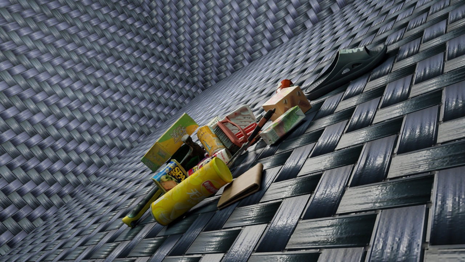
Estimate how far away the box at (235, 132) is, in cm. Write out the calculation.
Endpoints: (220, 140), (252, 112)
True span: about 14.2 cm
Span in the image = sqrt((252 - 220)^2 + (140 - 112)^2) = 43 px
Focal length: about 330 px
Depth = focal length * true span / span in the image = 330 * 14.2 / 43 = 109.0 cm
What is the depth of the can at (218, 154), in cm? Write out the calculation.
Endpoints: (187, 171), (231, 156)
True span: about 13.3 cm
Span in the image = sqrt((231 - 187)^2 + (171 - 156)^2) = 46 px
Depth = focal length * true span / span in the image = 330 * 13.3 / 46 = 95.4 cm
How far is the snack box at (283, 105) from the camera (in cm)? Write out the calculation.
Endpoints: (270, 119), (306, 97)
True span: about 12.5 cm
Span in the image = sqrt((306 - 270)^2 + (119 - 97)^2) = 42 px
Depth = focal length * true span / span in the image = 330 * 12.5 / 42 = 98.2 cm
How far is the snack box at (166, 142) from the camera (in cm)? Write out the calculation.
Endpoints: (192, 118), (146, 166)
True span: about 22.9 cm
Span in the image = sqrt((192 - 146)^2 + (166 - 118)^2) = 66 px
Depth = focal length * true span / span in the image = 330 * 22.9 / 66 = 114.5 cm
